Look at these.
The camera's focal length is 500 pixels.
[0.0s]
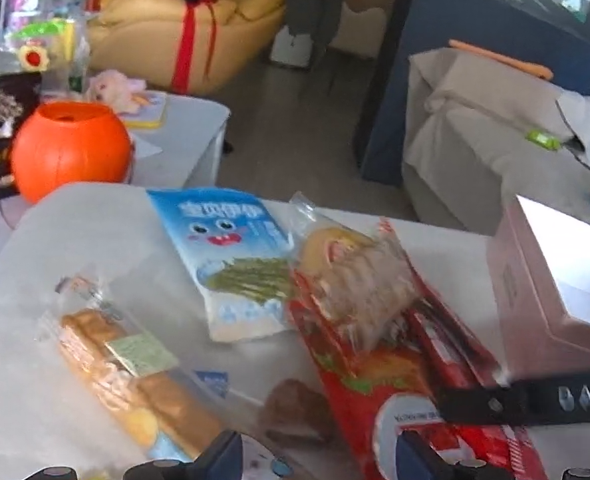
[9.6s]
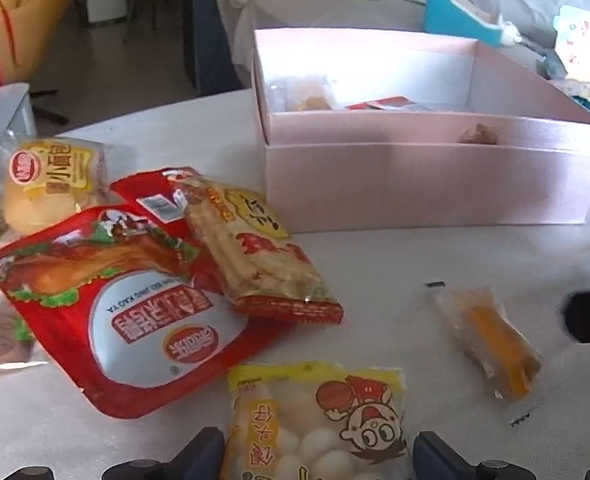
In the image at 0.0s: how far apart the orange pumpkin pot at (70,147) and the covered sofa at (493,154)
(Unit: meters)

Straight line: 1.072 m.

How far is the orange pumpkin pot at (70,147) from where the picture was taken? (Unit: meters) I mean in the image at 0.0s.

Close to 0.520 m.

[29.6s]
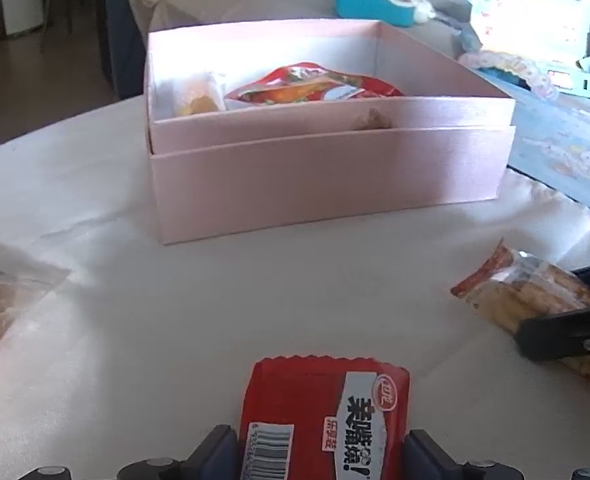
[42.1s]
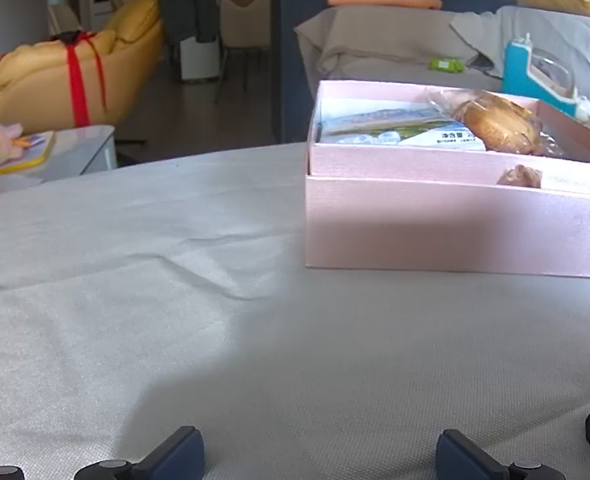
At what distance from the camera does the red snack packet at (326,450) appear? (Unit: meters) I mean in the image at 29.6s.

0.136 m or so.

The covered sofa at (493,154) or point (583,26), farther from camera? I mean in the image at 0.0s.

Looks like point (583,26).

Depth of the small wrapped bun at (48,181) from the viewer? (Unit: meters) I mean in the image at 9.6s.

Estimated at 0.238 m.

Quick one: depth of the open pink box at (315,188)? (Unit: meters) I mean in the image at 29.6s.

I'd estimate 0.253 m.

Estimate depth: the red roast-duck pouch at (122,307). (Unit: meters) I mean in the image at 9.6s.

Around 0.180 m.

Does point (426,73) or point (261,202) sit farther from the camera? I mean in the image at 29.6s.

Probably point (426,73).

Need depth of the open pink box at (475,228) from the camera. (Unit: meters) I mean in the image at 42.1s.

0.244 m or so.

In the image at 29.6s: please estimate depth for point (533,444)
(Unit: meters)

It's about 0.157 m away.

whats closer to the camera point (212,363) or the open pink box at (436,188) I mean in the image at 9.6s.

The closer one is point (212,363).

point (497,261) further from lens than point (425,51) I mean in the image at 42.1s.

No

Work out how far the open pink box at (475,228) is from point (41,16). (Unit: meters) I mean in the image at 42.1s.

It's about 5.256 m.

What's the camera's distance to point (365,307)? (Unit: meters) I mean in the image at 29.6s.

Estimated at 0.214 m.

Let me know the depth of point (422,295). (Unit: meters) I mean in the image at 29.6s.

About 0.221 m.

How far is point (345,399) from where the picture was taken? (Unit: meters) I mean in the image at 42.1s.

0.176 m, roughly.

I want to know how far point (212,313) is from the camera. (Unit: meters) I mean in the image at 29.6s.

Looks like 0.209 m.

